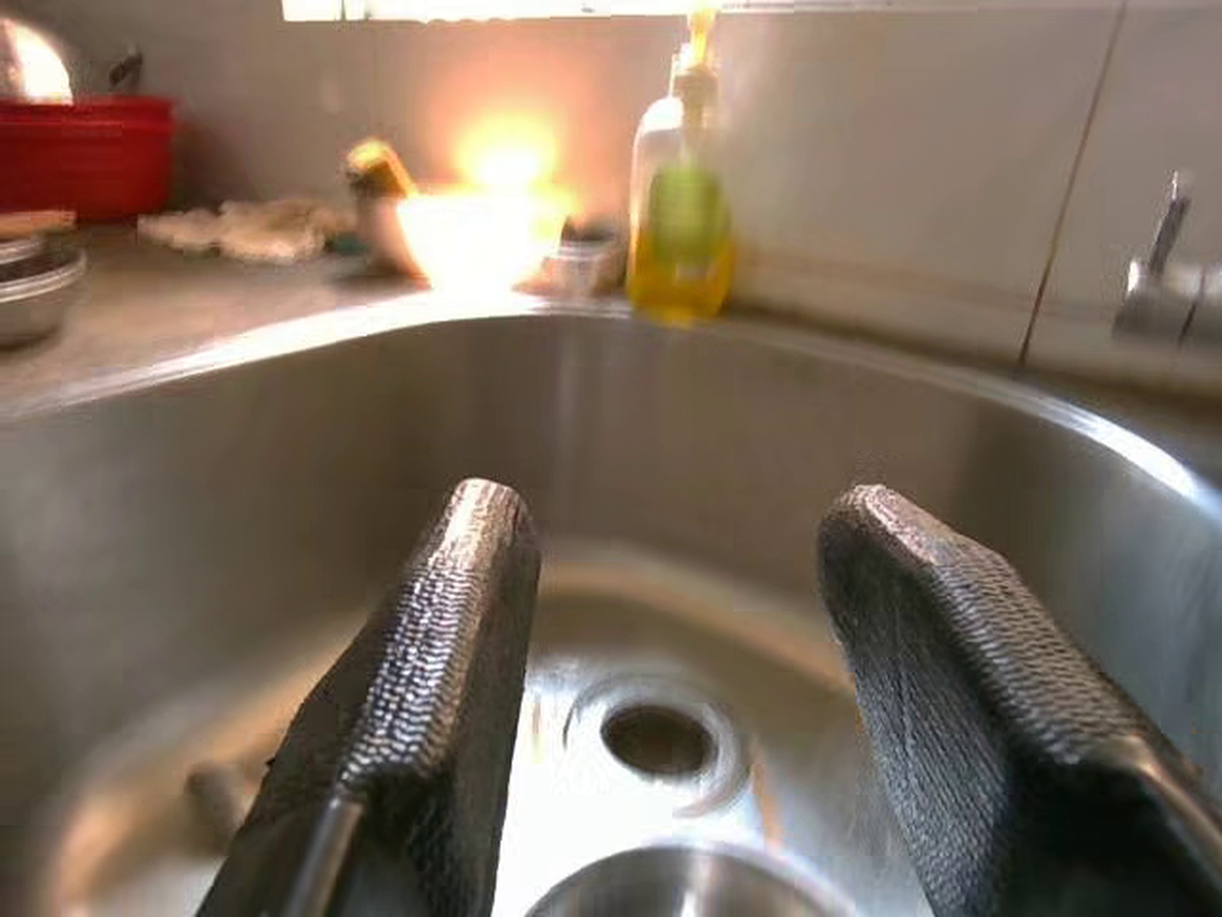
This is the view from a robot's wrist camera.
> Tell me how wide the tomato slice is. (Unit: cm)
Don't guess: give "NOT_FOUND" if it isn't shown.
NOT_FOUND
> Locate a drain and estimate the distance from the camera (cm). Don't guess: give "NOT_FOUND" if it isn't shown.
x=661, y=736, 44.8 centimetres
